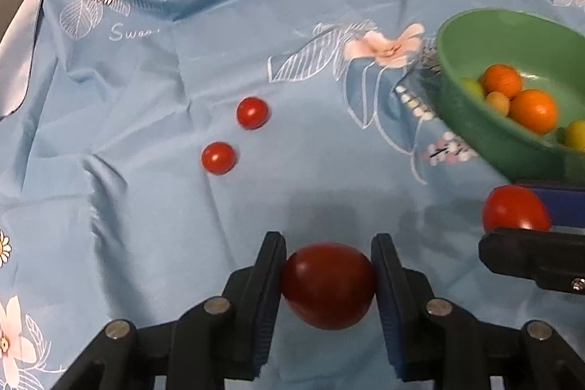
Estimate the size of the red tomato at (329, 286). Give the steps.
Real size ≈ 3.0 cm
Endpoints: (283, 268), (371, 302)
Size in the image = √((371 - 283)² + (302 - 268)²) = 94 px
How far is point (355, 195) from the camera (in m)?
0.254
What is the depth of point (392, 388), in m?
0.142
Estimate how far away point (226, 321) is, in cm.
7.2
